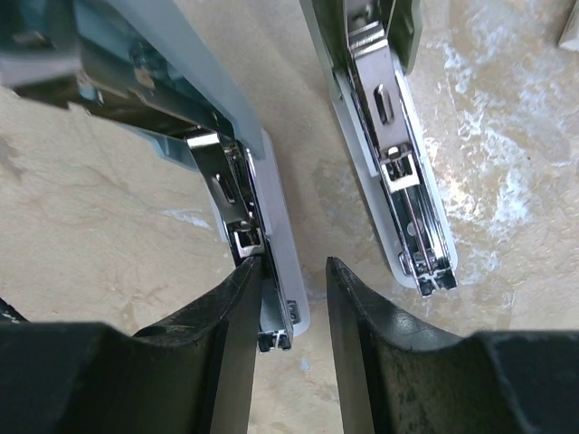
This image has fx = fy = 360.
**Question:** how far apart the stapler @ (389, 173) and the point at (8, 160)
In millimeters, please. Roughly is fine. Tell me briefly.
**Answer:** I'd say 177 mm.

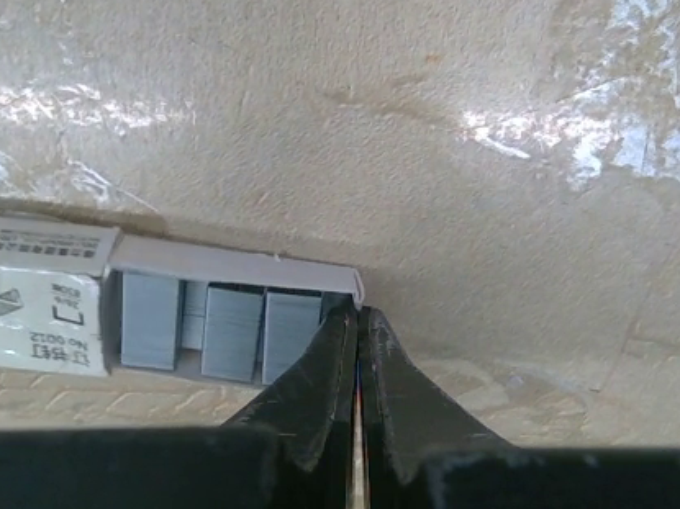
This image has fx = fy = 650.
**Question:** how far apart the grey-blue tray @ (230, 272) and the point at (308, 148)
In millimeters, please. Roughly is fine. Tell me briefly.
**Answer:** I'd say 32 mm.

